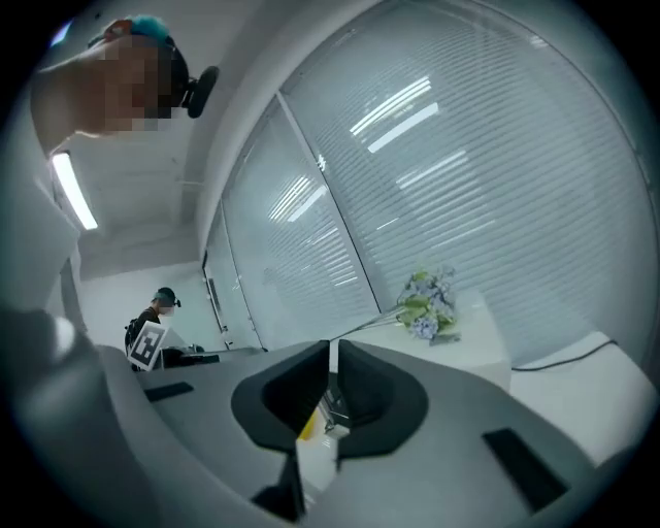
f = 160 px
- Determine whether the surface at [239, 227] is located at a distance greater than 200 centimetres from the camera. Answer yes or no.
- no
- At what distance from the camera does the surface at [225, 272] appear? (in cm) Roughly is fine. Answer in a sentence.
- The surface at [225, 272] appears at a camera distance of 148 centimetres.
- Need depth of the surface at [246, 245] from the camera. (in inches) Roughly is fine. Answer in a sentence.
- The camera sees the surface at [246, 245] at a depth of 41 inches.
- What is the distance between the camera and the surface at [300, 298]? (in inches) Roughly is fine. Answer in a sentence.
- The surface at [300, 298] is at a depth of 29 inches.
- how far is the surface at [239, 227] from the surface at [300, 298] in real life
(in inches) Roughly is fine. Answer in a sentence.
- The 3D distance between the surface at [300, 298] and the surface at [239, 227] comes to 32 inches.
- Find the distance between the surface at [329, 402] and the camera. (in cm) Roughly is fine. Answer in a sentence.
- The surface at [329, 402] lies at roughly 34 centimetres from the camera.
